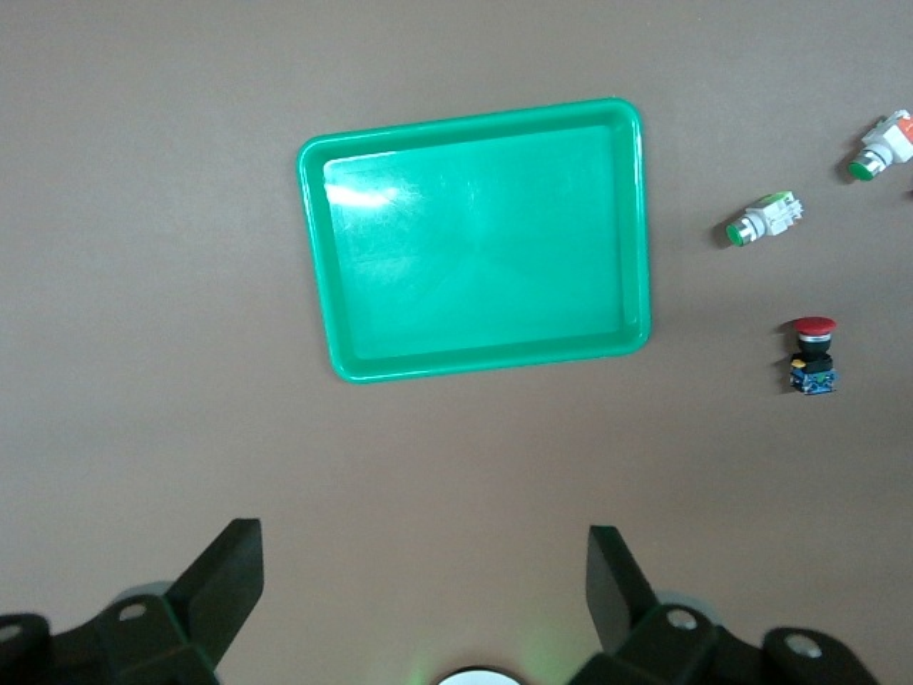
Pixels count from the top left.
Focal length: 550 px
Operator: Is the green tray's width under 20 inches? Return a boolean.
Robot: True
